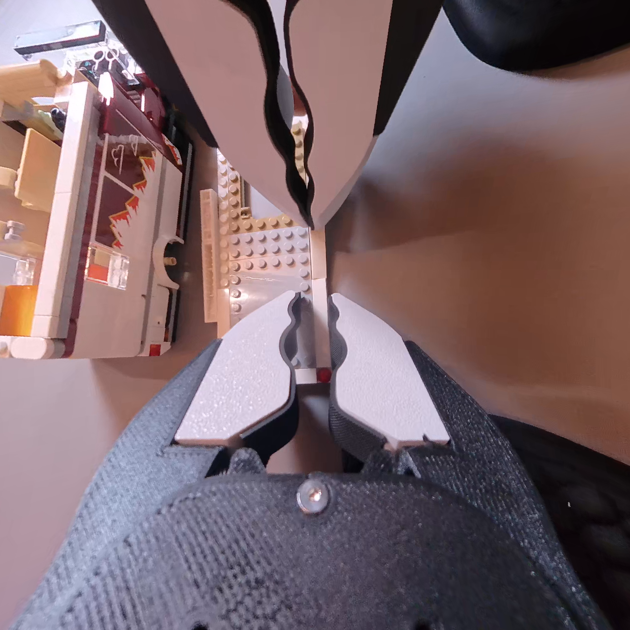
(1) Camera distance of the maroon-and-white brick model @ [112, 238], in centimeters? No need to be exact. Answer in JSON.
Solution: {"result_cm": 12}
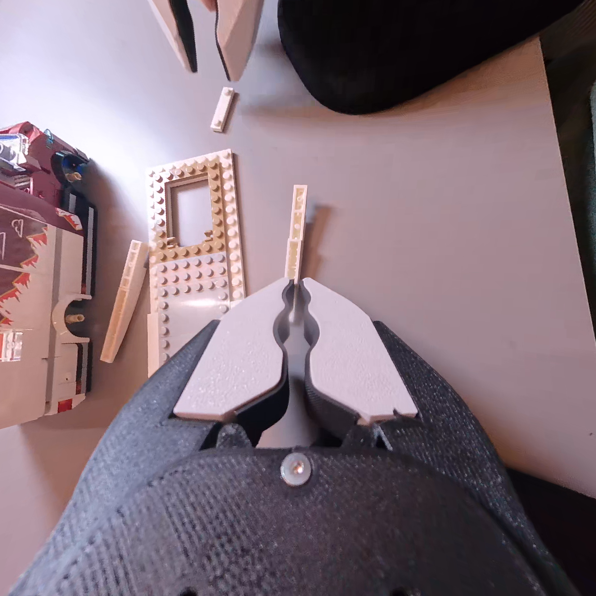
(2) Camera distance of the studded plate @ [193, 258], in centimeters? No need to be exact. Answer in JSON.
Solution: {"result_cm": 16}
